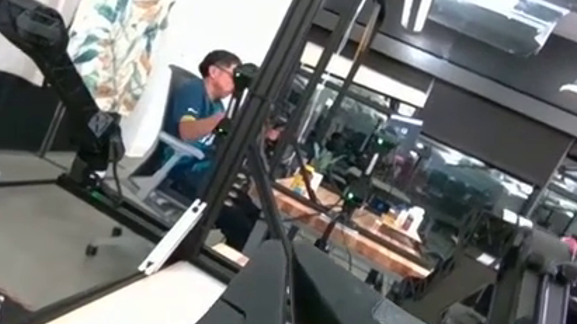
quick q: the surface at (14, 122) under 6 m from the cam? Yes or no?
yes
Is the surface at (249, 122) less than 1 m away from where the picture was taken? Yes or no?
yes
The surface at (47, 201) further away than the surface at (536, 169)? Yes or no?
no
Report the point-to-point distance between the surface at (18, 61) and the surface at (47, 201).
about 0.90 m
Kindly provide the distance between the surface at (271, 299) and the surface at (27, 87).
about 3.44 m
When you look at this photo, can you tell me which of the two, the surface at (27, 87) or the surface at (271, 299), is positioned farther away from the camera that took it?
the surface at (27, 87)
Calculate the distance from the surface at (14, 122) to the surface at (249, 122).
about 2.93 m
